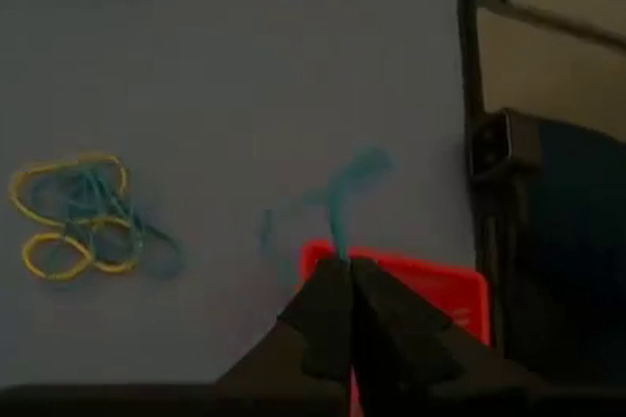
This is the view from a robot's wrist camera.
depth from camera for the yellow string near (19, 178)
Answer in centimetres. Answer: 30.2
